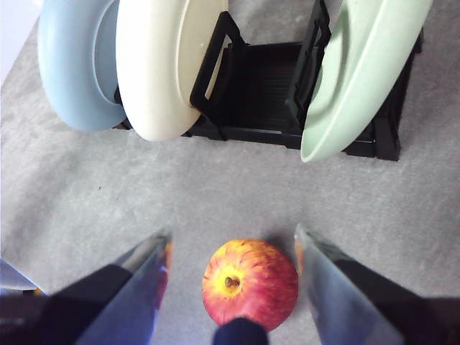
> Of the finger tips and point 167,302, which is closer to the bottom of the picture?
Point 167,302.
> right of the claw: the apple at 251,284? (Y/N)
Y.
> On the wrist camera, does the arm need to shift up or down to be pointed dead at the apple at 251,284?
Down.
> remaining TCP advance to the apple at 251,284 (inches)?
3 in.
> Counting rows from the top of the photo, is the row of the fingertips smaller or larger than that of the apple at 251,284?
Smaller.
